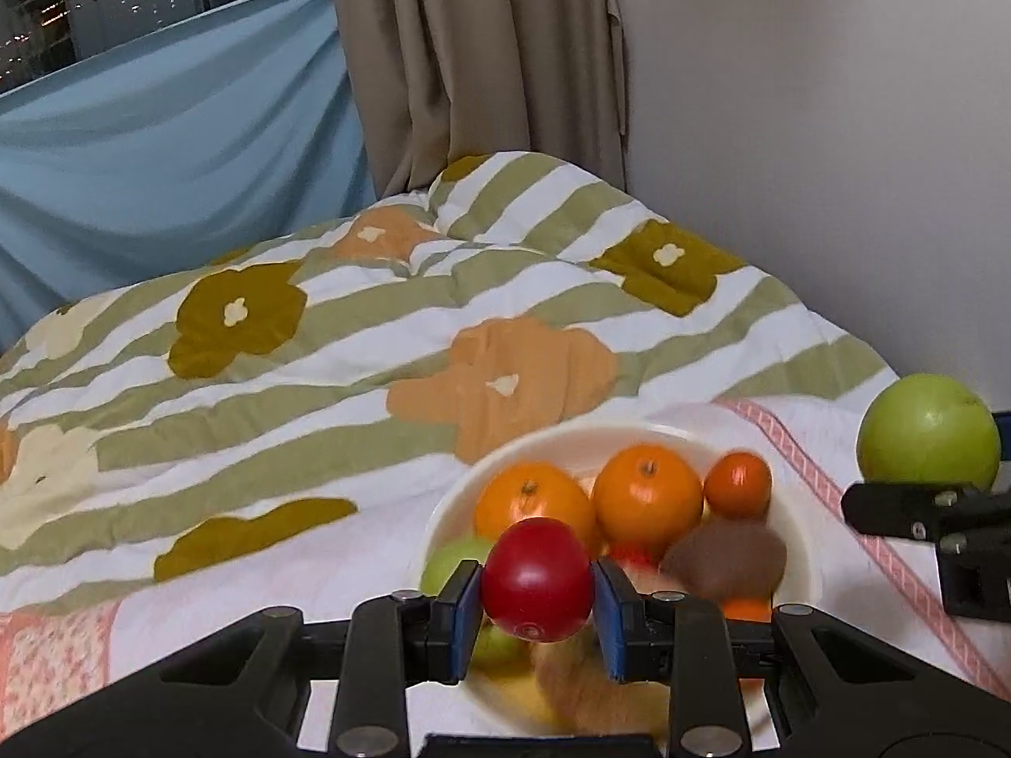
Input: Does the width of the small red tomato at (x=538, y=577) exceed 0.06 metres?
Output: no
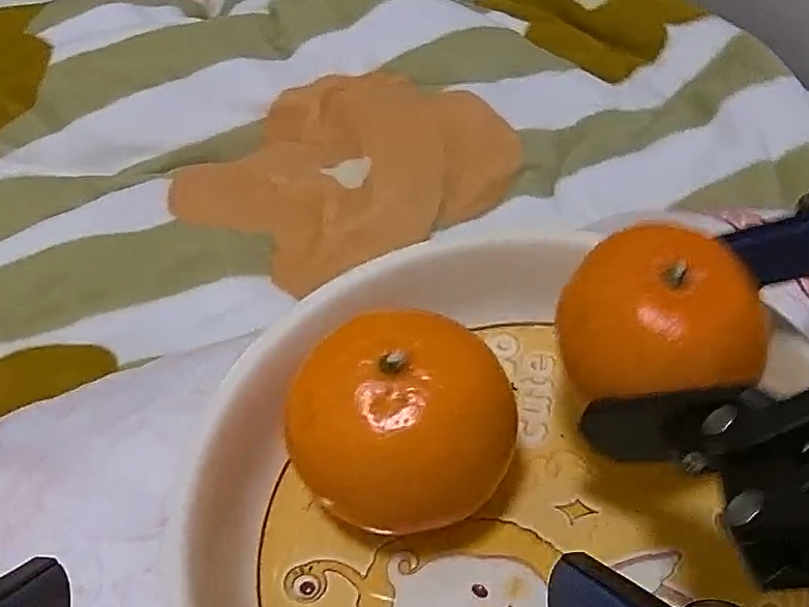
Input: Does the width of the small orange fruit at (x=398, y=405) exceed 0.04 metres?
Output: yes
